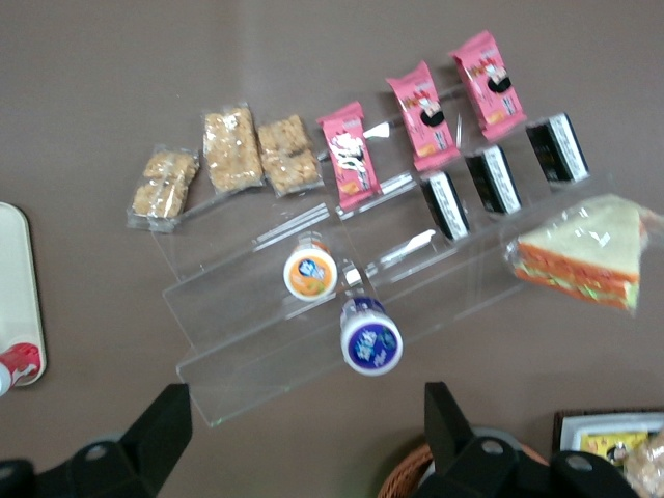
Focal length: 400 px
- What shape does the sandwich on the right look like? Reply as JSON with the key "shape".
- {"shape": "triangular"}
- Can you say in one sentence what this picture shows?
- It shows a clear stepped display stand with packaged snacks, small bottles and a wrapped sandwich, seen from above my black gripper.
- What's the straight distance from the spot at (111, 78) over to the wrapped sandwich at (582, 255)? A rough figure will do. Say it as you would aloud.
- Sixty-one centimetres
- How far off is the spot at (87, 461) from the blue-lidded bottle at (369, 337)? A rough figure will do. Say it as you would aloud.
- Twenty-eight centimetres
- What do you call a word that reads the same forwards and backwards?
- It is called a palindrome.
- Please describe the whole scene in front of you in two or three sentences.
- A clear, tiered plastic stand sits on a grey-brown surface, holding pink packets, black-and-white packages and small white bottles, with clear-wrapped snacks along its upper left edge. A wrapped sandwich lies at the right side of the stand. My two black gripper fingers show at the bottom, near part of a basket and another container, and a pale tray is partly visible on the left.
